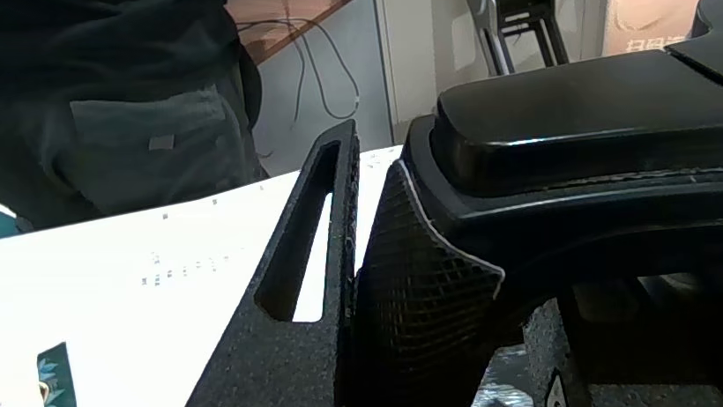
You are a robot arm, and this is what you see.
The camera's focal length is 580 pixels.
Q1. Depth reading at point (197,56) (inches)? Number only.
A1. 23.3

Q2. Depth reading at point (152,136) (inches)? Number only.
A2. 23.7

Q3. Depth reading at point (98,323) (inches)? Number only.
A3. 16.4

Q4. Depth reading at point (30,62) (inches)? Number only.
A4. 21.9

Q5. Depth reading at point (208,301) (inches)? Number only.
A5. 16.6

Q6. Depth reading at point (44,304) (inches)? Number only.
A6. 17.4

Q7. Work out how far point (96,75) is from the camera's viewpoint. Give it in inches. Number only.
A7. 22.6

